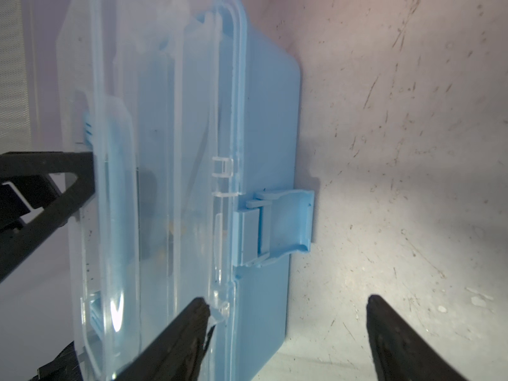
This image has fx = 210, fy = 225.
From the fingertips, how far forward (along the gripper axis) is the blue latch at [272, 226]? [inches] 2.4 in
